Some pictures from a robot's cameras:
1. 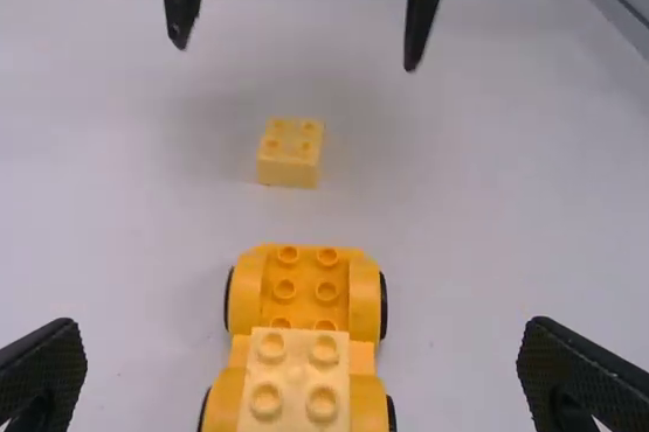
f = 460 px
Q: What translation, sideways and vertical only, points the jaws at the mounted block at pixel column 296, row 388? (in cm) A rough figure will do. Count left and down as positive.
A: [0, 4]
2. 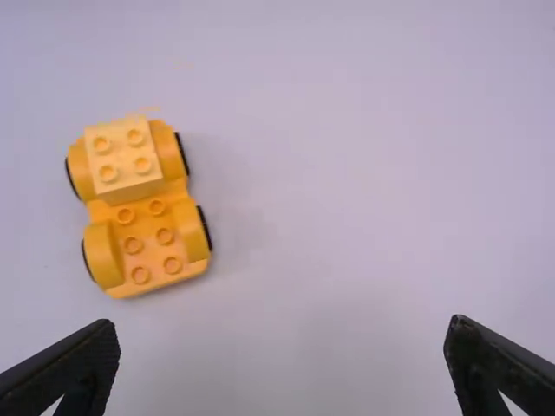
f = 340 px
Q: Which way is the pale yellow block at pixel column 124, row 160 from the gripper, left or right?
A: left
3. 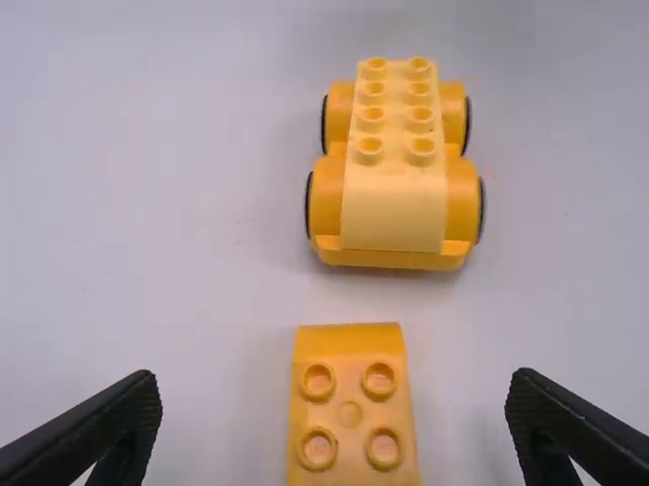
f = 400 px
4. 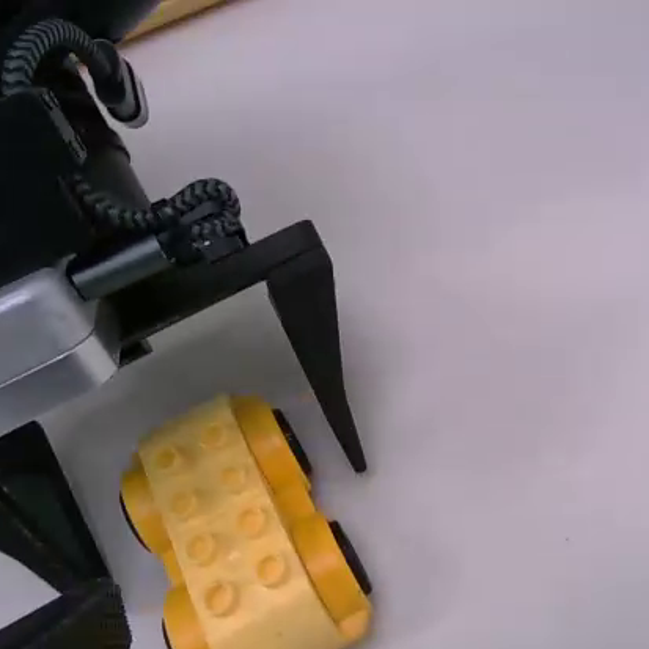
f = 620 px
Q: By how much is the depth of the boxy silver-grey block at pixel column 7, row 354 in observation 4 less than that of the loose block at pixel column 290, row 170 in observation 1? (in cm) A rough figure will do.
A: 12
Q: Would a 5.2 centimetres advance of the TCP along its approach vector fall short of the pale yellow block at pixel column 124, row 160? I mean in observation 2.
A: Yes
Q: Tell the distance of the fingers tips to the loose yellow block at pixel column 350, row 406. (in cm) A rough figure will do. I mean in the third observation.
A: 1
